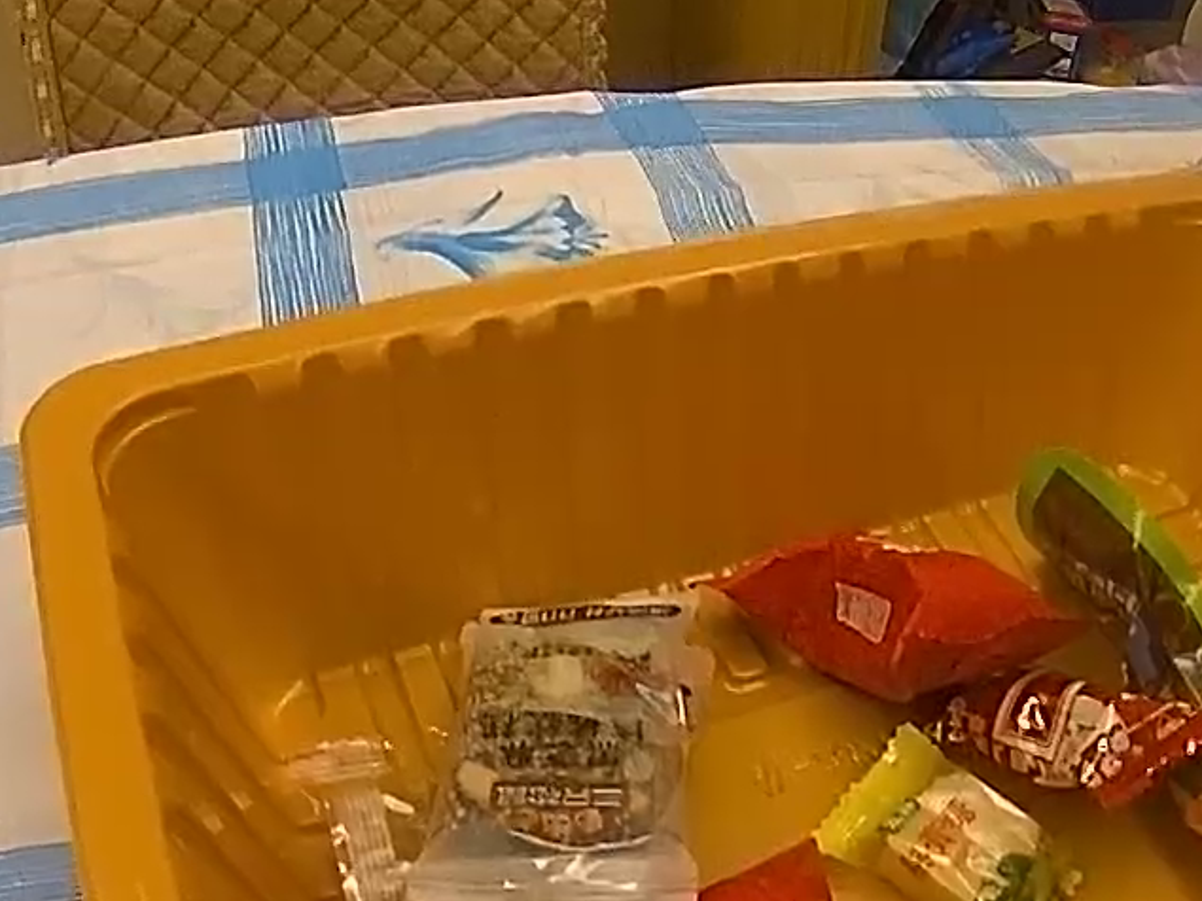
Query: For my lab report, what is the width of the red snack packet at (x=901, y=623)? Give it in meters.
Result: 0.028
Query: Length of the red snack packet at (x=901, y=623)? Give it in meters.
Result: 0.064
Query: At what distance from the camera does the orange plastic tray appear? Give it in meters.
Result: 0.258
Query: What is the true 3D distance from the orange plastic tray at (x=271, y=530) to the red snack packet at (x=901, y=623)? Give it in meters.
Result: 0.116
